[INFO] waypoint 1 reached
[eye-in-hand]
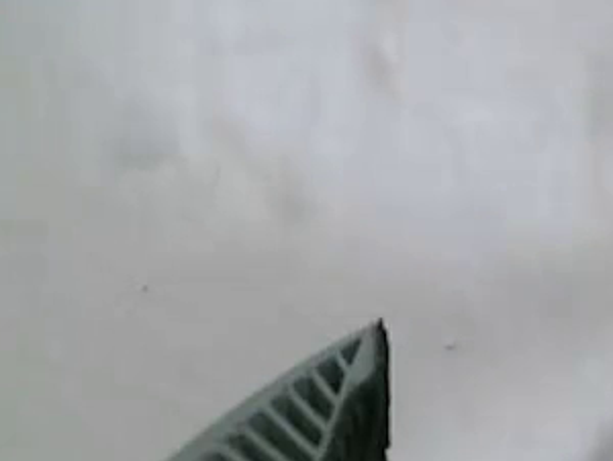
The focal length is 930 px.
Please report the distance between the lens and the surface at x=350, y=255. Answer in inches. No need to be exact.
6 inches
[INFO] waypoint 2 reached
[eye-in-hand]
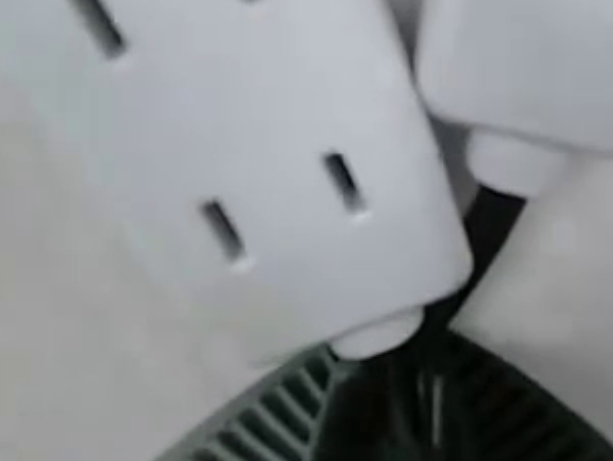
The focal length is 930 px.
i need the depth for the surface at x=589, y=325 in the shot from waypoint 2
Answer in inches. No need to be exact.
4 inches
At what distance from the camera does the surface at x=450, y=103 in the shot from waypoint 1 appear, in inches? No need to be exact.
6 inches
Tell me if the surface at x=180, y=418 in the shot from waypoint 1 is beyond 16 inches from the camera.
no
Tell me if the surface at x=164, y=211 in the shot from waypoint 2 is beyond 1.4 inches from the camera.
yes
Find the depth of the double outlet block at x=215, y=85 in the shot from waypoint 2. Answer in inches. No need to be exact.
3 inches
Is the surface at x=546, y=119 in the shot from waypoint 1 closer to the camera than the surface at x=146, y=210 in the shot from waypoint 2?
no
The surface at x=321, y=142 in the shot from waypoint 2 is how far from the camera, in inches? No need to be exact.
3 inches
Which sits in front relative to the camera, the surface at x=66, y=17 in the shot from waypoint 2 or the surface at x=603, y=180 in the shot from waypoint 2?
the surface at x=66, y=17 in the shot from waypoint 2
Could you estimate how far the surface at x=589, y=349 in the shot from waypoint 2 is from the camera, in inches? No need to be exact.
4 inches
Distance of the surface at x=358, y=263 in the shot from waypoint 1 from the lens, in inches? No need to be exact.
6 inches
